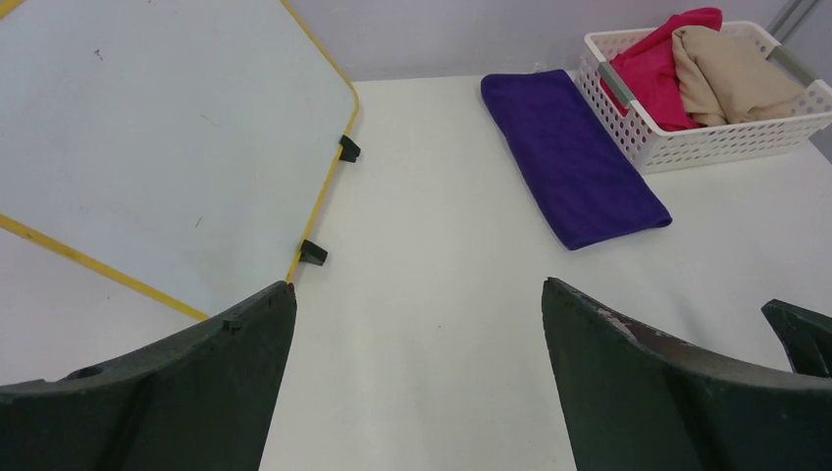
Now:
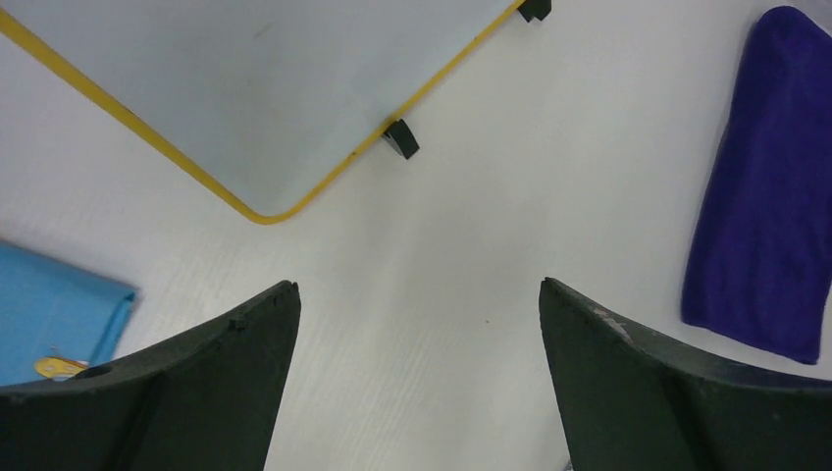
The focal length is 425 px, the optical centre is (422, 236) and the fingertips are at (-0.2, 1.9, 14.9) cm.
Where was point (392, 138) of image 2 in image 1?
[309, 255]
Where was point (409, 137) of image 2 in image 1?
[317, 248]
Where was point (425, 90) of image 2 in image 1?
[312, 220]
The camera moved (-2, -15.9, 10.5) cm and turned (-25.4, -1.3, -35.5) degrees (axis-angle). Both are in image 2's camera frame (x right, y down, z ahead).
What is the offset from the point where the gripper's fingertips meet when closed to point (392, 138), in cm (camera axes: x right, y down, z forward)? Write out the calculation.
Match in image 1: (309, 255)
Lens distortion: small
With the camera's turn undone = (309, 255) rotated by (25.4, 1.3, 35.5) degrees = (379, -8)
Shift in y = -8 - 138 = -146 px
Pixels from centre = -8 - 236 = -244 px
Depth = (focal length * move down - pixels from centre * move ahead) / shift = (425 * (-15.9) - (-244) * 10.5) / (-146) = (-6757.5 - (-2562)) / (-146) = -4195.5 / (-146) = 28.7 cm
Right of the camera = (x - centre x) * depth / focal length = (392 - 422) * 28.7 / 425 = -2.0 cm
Down from the camera = (y - centre y) * depth / focal length = (138 - 236) * 28.7 / 425 = -6.6 cm
Offset = (right, down, depth) - fingertips = (-2.0, -6.6, 28.7) - (-0.2, 1.9, 14.9) = (-1.8, -8.5, 13.8) cm
Would the fingertips close on that exact spot? no
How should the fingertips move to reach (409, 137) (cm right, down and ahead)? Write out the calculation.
Match in image 1: (317, 248)
Lens distortion: small
With the camera's turn undone = (317, 248) rotated by (25.4, 1.3, 35.5) degrees = (390, -9)
Shift in y = -9 - 137 = -146 px
Pixels from centre = -9 - 236 = -245 px
Depth = (focal length * move down - pixels from centre * move ahead) / shift = (425 * (-15.9) - (-245) * 10.5) / (-146) = (-6757.5 - (-2572.5)) / (-146) = -4185 / (-146) = 28.7 cm
Right of the camera = (x - centre x) * depth / focal length = (409 - 422) * 28.7 / 425 = -0.9 cm
Down from the camera = (y - centre y) * depth / focal length = (137 - 236) * 28.7 / 425 = -6.7 cm
Offset = (right, down, depth) - fingertips = (-0.9, -6.7, 28.7) - (-0.2, 1.9, 14.9) = (-0.7, -8.6, 13.8) cm
Would the fingertips close on that exact spot? no
